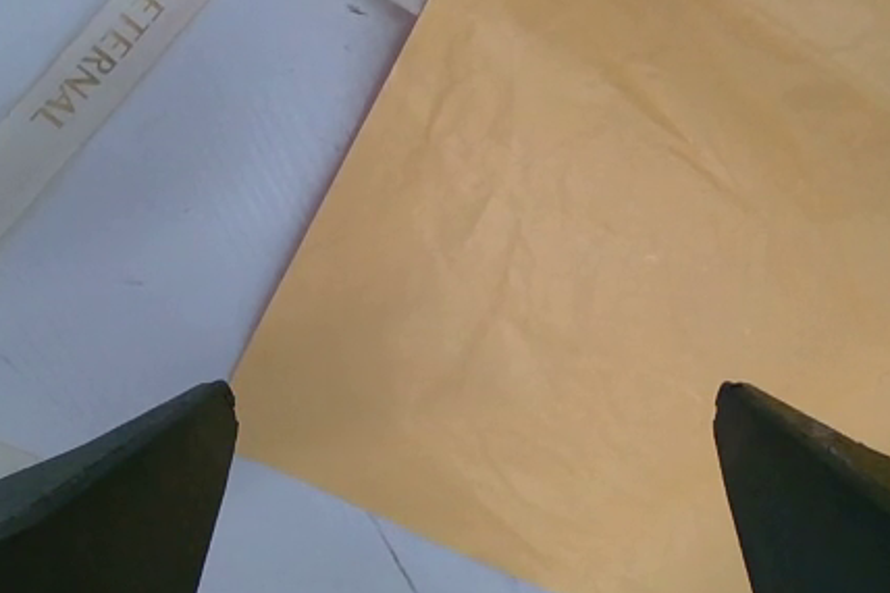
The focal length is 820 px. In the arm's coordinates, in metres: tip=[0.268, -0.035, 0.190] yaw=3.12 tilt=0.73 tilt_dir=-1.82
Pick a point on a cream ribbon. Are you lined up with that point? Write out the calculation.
Cream ribbon: pixel (102, 67)
Going straight down, the gripper lands at: (394, 279)
Offset right in the picture ~ -0.100 m
Offset up in the picture ~ 0.077 m
Picture right, in the arm's axes = (cos(yaw), sin(yaw)) = (cos(3.12), sin(3.12)) = (-1.000, 0.022)
Picture up, in the arm's axes = (-sin(yaw), cos(yaw)) = (-0.022, -1.000)
Move = offset right * picture right + offset up * picture up = -0.100 * (-1.000, 0.022) + 0.077 * (-0.022, -1.000) = (0.098, -0.079) m
Target = tip + move = (0.268, -0.035) + (0.098, -0.079) = (0.366, -0.114) m
Length of the move = sqrt(0.098**2 + (-0.079)**2) = 0.126 m
Lined up (within 0.02 m)? 0.126 >= 0.02, so no
